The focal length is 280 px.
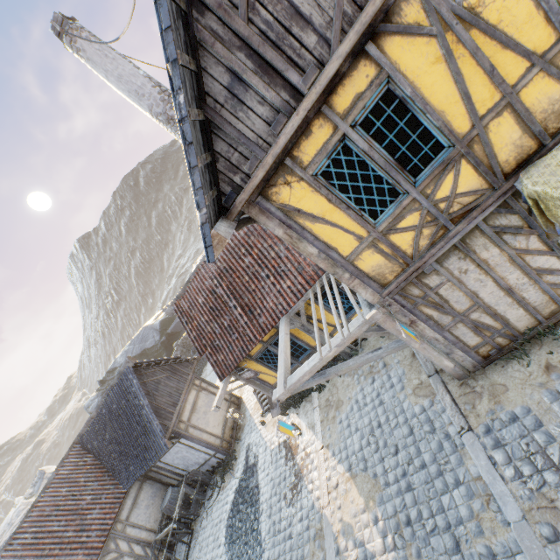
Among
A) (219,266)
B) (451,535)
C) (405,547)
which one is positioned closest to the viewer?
(451,535)

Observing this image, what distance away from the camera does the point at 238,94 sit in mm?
3385

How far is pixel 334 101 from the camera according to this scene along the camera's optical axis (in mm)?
3613

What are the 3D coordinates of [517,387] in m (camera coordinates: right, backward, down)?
(4.42, -5.21, 1.99)

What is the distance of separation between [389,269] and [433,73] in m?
2.70

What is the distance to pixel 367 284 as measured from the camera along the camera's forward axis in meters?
4.90

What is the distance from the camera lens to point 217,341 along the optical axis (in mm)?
10250

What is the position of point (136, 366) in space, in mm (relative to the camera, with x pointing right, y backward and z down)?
(-6463, -12648, 3893)

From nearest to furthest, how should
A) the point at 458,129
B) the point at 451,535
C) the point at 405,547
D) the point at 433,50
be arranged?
the point at 433,50 < the point at 458,129 < the point at 451,535 < the point at 405,547

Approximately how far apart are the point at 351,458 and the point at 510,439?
3.79 metres

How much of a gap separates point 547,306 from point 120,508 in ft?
54.9

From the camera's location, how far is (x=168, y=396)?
1277 cm

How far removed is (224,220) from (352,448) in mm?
6965

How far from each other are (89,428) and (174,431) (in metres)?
5.86

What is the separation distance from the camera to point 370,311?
5.19 meters

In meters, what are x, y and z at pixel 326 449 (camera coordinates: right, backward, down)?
(1.37, -8.22, 4.97)

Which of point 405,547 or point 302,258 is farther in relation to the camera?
point 302,258

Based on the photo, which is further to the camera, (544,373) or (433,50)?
(544,373)

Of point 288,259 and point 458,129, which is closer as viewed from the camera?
point 458,129

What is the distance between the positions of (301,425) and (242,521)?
375 centimetres

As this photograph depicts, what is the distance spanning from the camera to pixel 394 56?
3.37 m

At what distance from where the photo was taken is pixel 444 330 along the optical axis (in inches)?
213

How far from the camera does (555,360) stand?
496cm
